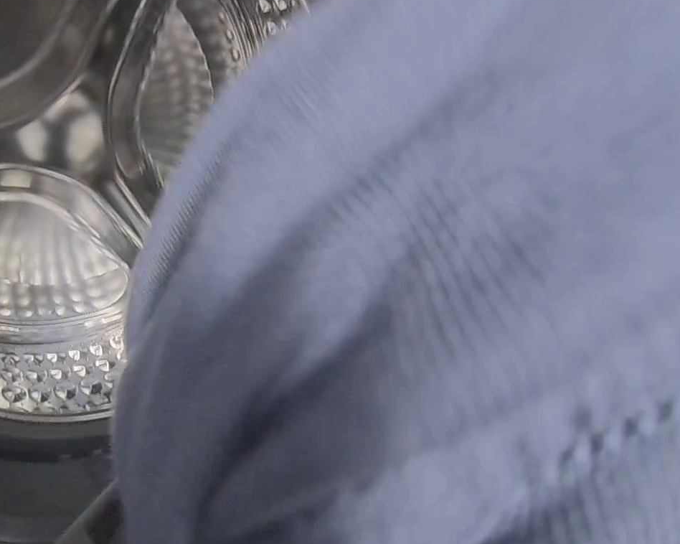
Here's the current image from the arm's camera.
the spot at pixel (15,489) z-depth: 4.6 inches
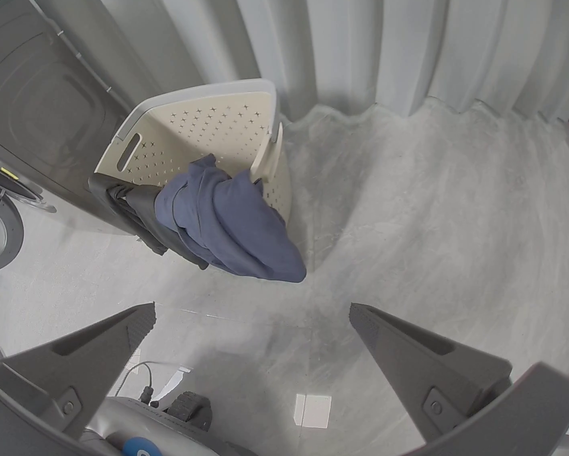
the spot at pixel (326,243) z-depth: 22.1 inches
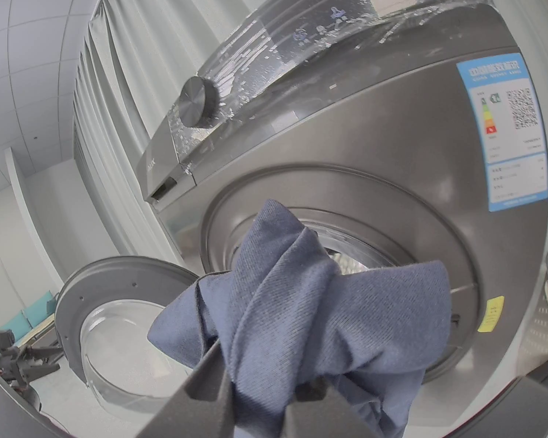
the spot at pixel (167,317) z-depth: 3.7 inches
